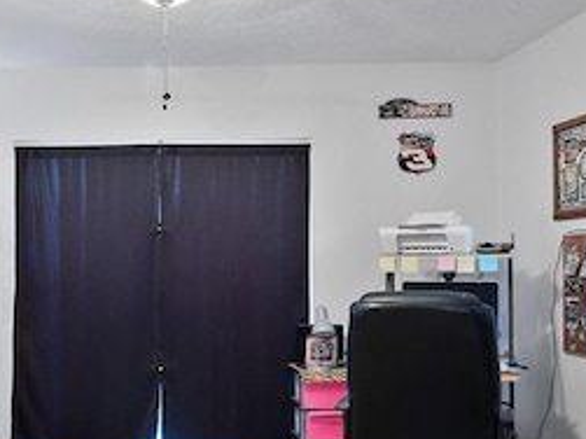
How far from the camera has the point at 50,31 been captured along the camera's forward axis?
3.73 meters

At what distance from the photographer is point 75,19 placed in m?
3.59

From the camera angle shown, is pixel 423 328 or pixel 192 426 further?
pixel 192 426

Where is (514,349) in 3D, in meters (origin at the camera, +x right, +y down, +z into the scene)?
(1.26, 0.78, 4.61)

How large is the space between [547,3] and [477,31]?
1.43 ft

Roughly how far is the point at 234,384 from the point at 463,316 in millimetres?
2145

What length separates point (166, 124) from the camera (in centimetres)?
460

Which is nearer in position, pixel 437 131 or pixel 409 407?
pixel 409 407

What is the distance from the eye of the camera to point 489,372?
2767 millimetres

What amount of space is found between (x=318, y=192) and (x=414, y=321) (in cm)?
209

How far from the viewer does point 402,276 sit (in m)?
4.41

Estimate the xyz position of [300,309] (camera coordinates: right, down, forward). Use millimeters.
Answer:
(24, 579, 4688)

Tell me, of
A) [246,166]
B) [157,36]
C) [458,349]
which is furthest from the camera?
[246,166]

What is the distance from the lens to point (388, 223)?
4.86 meters

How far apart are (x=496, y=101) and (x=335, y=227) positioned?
4.16 feet

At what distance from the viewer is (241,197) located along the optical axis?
4664mm

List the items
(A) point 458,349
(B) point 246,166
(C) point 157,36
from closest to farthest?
(A) point 458,349 → (C) point 157,36 → (B) point 246,166

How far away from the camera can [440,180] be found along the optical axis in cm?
493

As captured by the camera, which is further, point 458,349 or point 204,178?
point 204,178

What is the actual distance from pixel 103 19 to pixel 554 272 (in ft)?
9.07

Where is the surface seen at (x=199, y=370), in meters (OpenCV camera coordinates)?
(-0.60, 0.96, 4.51)

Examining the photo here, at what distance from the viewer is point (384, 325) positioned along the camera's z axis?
2.80 meters

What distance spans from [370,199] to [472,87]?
942 mm
